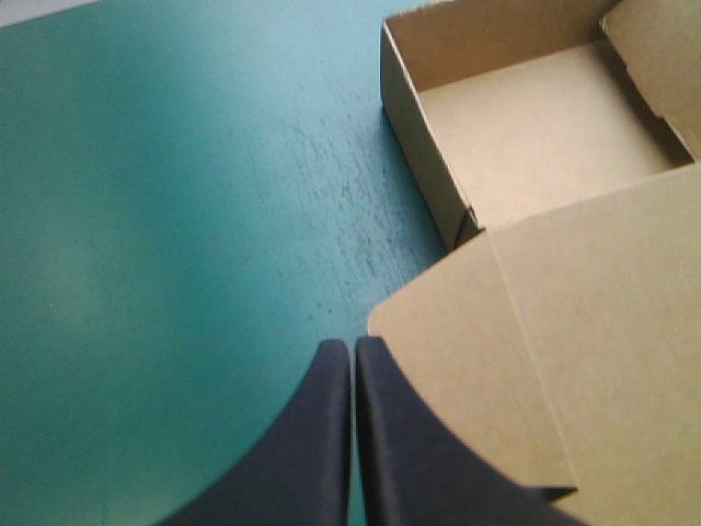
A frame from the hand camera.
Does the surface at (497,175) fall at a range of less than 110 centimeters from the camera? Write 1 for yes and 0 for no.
1
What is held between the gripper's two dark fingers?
Nothing
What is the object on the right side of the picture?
It is an open brown cardboard box.
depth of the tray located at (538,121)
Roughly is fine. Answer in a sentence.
It's about 51 centimeters away.
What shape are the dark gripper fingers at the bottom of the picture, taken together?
Roughly triangular, narrowing toward the tips
